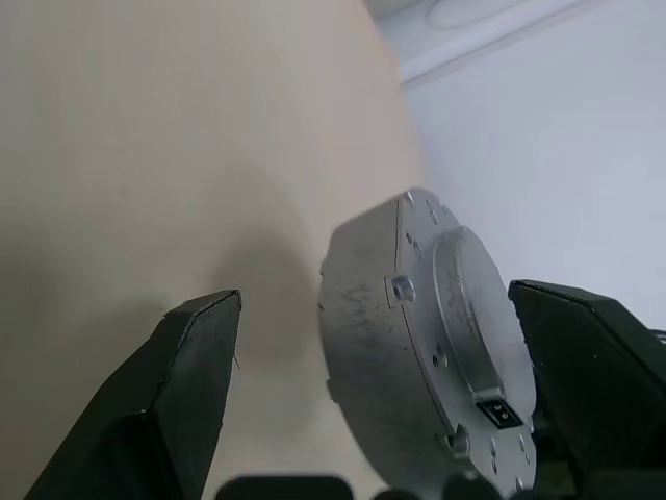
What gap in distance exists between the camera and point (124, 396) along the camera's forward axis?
2.45 inches

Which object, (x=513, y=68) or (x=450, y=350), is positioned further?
(x=513, y=68)

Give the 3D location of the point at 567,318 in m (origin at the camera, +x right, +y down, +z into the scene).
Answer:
(0.046, 0.013, 0.081)

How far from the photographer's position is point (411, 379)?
0.089 meters

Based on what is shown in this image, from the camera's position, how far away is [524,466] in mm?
113

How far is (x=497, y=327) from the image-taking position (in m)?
0.112

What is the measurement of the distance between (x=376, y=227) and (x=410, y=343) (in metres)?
0.036

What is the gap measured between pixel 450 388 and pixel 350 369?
23mm

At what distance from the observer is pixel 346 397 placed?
0.103 m

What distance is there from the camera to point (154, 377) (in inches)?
2.54

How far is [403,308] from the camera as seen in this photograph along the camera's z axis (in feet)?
0.298

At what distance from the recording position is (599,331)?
7.1cm

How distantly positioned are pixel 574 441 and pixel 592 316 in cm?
2.6

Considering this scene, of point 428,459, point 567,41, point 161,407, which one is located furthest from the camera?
point 567,41

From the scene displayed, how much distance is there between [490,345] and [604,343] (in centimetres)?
3.3

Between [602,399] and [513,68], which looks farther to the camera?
[513,68]

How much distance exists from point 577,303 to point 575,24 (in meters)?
1.073

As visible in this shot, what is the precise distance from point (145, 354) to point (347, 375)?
0.158 ft

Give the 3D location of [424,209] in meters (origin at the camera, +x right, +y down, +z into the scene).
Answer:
(0.027, -0.013, 0.124)

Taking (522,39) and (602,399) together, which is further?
(522,39)

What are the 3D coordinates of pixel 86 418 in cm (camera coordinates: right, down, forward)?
(-3.6, 2.4, 6.0)

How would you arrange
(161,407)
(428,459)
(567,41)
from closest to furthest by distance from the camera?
(161,407) → (428,459) → (567,41)

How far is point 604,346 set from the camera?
0.070m
